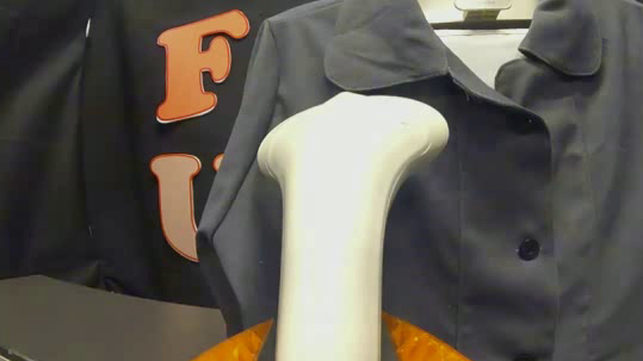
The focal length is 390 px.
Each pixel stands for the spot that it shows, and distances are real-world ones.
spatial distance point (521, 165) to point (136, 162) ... 103.6 cm
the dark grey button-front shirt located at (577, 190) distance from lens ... 23.1 cm
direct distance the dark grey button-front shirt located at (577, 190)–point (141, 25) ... 123.0 cm
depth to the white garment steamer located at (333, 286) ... 11.9 cm
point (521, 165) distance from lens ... 23.8 cm
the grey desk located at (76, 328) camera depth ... 40.5 cm
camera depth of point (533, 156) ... 23.6 cm
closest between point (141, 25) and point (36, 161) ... point (36, 161)
